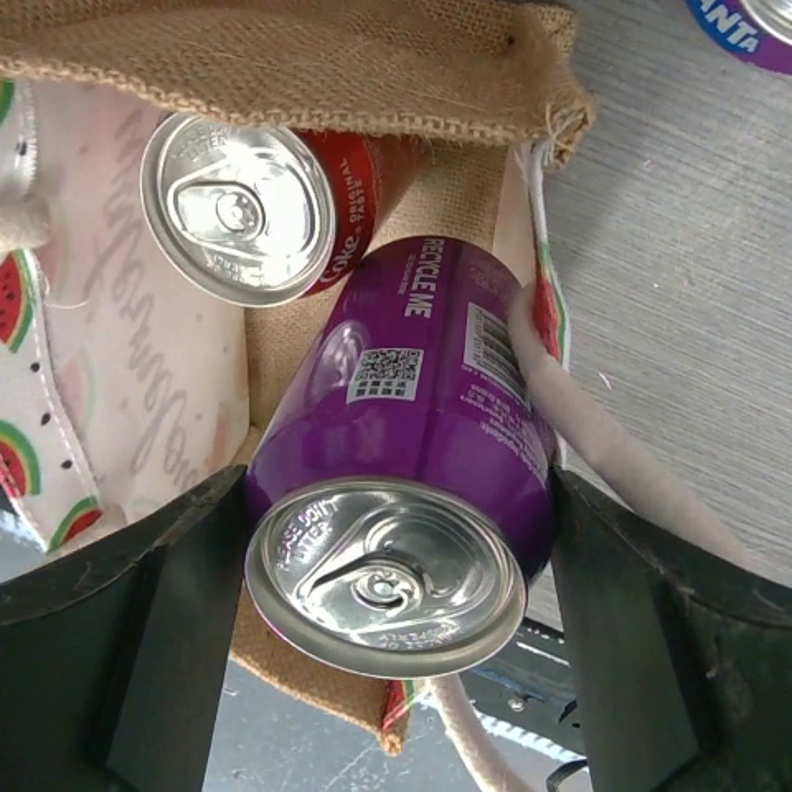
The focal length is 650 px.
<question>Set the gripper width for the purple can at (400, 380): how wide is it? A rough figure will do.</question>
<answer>Approximately 59 millimeters</answer>
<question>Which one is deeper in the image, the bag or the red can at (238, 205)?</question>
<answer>The red can</answer>
